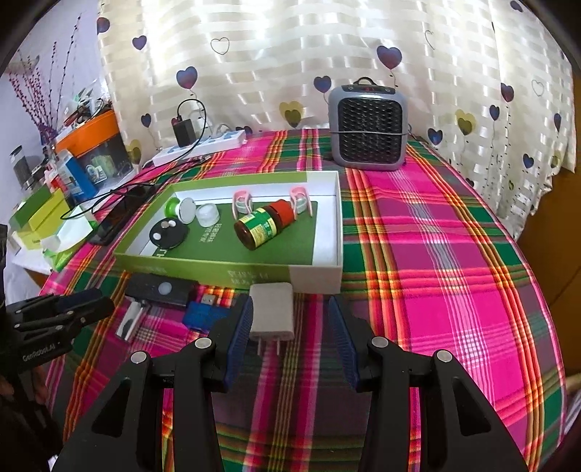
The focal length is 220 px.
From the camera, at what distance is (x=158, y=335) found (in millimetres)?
158

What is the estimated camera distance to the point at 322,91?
17.44 inches

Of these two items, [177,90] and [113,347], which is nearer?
[113,347]

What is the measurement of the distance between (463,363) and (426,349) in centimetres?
3.6

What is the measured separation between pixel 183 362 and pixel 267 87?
572 millimetres

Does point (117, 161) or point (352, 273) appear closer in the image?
point (352, 273)

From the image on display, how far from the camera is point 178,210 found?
251mm

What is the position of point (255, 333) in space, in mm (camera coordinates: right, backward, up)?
(-23, -140, -61)

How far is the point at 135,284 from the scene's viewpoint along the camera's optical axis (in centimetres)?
16.3

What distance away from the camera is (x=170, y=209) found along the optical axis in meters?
0.26

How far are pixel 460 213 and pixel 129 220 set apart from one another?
500 millimetres

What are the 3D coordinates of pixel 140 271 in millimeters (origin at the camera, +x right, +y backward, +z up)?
(-161, -202, -30)

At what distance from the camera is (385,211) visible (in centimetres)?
24.0

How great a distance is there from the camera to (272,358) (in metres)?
0.14

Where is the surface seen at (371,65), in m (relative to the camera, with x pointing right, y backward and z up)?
(0.196, -0.382, 0.424)

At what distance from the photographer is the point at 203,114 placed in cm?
50.5

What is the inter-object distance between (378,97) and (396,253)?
0.687ft

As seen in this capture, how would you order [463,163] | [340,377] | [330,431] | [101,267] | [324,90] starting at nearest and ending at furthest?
[330,431] → [340,377] → [101,267] → [324,90] → [463,163]

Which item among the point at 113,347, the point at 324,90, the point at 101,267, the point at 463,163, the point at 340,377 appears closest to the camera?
the point at 340,377

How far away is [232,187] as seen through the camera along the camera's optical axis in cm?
28.3

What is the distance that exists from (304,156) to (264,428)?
39.2cm

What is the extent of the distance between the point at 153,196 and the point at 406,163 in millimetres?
458

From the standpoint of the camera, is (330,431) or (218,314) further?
(218,314)
